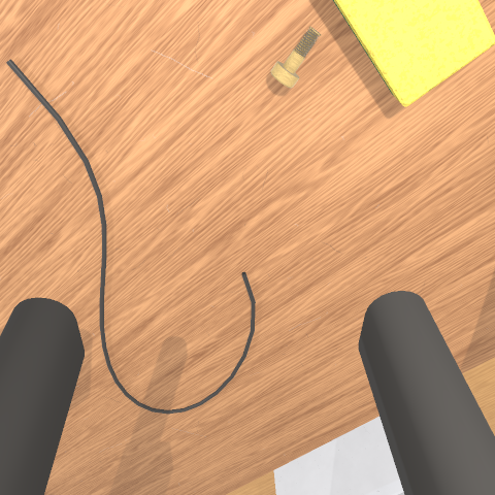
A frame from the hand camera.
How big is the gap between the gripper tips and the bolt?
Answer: 10in.
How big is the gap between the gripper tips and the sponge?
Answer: 11in.
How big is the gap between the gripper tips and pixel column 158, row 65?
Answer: 11in.
